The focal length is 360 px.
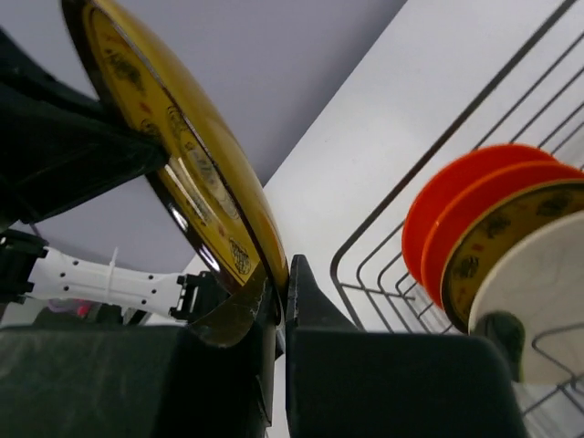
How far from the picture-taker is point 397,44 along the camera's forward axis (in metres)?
0.612

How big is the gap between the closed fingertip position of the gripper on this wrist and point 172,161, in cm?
8.8

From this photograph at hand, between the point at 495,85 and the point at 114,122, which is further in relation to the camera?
the point at 495,85

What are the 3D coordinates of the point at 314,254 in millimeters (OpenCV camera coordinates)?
(23, 60, 570)

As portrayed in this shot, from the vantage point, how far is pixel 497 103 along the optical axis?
42.7cm

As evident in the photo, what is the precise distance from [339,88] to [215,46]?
0.789 feet

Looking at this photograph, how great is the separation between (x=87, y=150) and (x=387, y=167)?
0.415 metres

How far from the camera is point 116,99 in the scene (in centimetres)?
17.9

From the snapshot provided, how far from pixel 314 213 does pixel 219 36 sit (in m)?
0.353

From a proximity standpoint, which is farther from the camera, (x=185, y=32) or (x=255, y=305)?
(x=185, y=32)

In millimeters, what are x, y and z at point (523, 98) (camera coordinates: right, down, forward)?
(255, -135, 404)

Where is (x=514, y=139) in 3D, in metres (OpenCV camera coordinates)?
(0.238, -0.086, 0.395)

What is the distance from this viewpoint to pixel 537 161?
9.86 inches

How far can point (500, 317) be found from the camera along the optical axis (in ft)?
0.798

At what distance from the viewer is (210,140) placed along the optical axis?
3.99 inches

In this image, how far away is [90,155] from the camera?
0.609 ft

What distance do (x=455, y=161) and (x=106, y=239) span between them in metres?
0.736

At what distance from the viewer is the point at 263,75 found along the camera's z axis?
2.252ft

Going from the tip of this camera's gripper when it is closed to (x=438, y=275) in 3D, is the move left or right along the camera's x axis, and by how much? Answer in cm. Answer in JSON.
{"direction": "right", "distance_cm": 11.4}

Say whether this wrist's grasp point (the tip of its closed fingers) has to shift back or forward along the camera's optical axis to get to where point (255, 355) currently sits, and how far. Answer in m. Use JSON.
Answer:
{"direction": "back", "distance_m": 0.083}

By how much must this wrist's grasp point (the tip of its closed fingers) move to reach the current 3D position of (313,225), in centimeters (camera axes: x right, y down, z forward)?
(2.8, -0.3, 44.8)

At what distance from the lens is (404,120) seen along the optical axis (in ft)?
1.743

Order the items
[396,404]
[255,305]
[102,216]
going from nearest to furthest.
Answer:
[396,404], [255,305], [102,216]

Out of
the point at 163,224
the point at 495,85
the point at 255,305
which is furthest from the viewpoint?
the point at 163,224

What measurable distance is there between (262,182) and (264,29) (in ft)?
1.027

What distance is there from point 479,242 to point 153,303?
42.2 centimetres

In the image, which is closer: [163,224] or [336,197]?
[336,197]
